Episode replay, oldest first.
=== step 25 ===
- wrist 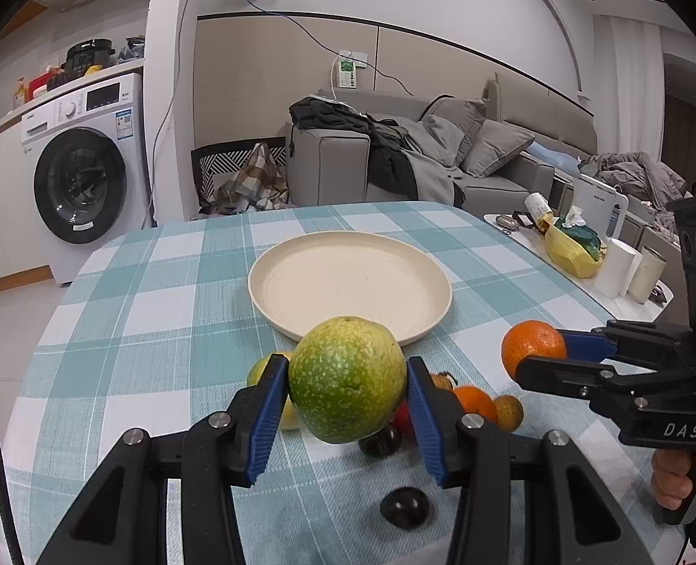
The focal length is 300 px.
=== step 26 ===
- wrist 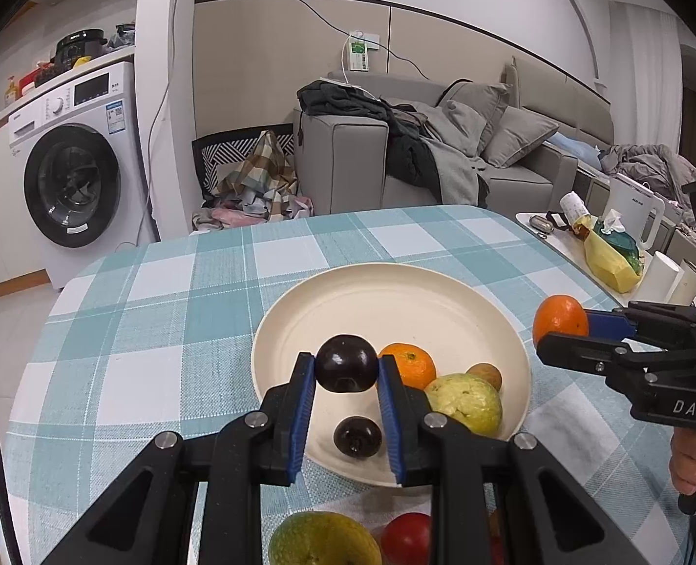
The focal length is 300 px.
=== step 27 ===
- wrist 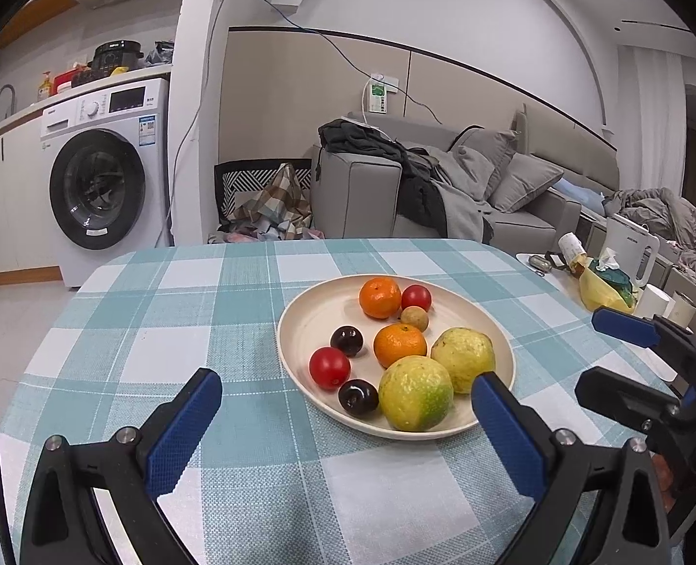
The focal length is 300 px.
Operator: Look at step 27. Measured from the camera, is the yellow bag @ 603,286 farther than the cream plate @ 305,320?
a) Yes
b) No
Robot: a) Yes
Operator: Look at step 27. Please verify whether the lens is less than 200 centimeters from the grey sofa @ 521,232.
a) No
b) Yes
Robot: b) Yes
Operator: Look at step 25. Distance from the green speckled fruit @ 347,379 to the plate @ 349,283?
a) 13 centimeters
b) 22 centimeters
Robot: b) 22 centimeters
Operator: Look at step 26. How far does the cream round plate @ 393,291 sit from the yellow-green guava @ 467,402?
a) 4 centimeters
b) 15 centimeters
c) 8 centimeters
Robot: b) 15 centimeters
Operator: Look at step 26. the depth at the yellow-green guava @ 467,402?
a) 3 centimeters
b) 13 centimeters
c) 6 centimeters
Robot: b) 13 centimeters
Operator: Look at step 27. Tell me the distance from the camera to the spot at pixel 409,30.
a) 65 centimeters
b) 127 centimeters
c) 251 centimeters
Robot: b) 127 centimeters
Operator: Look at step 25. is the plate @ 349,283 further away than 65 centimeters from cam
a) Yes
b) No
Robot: b) No
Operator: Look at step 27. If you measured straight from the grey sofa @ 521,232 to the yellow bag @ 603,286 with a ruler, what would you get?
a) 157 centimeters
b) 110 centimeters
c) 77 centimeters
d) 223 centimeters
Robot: c) 77 centimeters
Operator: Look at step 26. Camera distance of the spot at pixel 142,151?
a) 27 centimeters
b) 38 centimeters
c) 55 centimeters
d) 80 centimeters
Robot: d) 80 centimeters
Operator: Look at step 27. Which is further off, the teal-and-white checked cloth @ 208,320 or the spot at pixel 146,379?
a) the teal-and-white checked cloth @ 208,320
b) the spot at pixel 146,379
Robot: a) the teal-and-white checked cloth @ 208,320
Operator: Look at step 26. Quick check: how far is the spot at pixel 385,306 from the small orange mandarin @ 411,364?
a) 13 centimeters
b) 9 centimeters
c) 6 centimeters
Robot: b) 9 centimeters
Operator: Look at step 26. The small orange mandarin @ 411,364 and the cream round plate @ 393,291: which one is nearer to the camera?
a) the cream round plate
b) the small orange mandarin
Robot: b) the small orange mandarin
